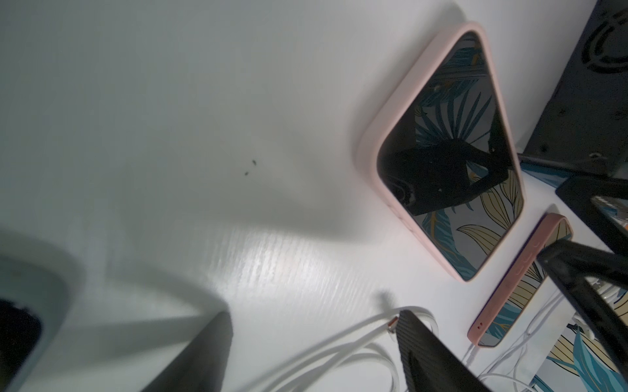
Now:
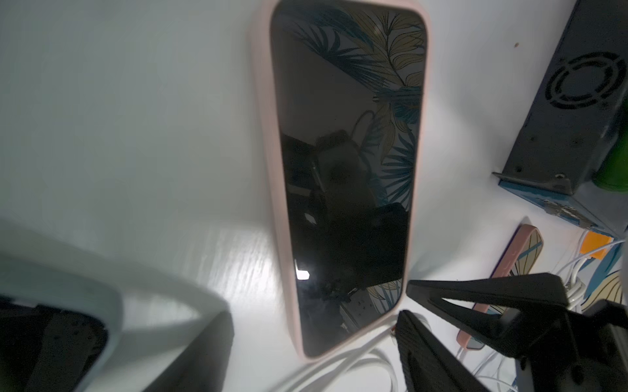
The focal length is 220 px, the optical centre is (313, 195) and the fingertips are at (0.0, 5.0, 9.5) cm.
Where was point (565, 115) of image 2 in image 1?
[606, 81]
